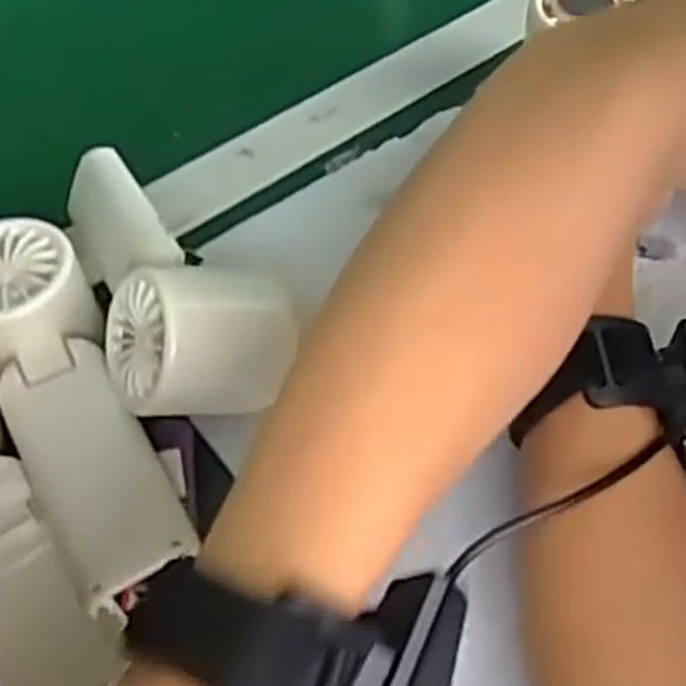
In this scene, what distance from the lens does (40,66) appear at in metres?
0.68

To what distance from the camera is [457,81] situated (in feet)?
1.70

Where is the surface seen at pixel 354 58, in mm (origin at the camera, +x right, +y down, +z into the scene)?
(9, -220, 710)

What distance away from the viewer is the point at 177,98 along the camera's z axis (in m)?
0.72

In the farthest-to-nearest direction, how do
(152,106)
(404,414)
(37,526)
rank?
(152,106) > (37,526) > (404,414)

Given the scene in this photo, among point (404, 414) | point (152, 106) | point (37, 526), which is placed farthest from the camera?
point (152, 106)

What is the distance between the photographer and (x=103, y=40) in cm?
68.6

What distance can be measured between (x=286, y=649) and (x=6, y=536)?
177mm

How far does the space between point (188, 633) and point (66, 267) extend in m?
0.20

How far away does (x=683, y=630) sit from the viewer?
285mm

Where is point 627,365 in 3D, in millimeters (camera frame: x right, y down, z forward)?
(97, 7, 316)

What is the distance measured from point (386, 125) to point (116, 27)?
29.1 cm

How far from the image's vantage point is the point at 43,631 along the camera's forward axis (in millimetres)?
335

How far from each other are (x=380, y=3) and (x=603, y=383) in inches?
18.46

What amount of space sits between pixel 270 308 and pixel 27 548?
0.12 metres

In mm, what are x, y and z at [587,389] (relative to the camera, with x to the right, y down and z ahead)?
(82, 15, 313)

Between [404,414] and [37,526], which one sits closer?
[404,414]

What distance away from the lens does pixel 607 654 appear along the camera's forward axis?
285 millimetres

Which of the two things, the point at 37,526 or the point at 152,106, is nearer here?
the point at 37,526

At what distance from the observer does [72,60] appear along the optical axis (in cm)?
68.3

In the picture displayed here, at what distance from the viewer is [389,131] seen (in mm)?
491

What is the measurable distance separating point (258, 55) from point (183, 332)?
16.51 inches
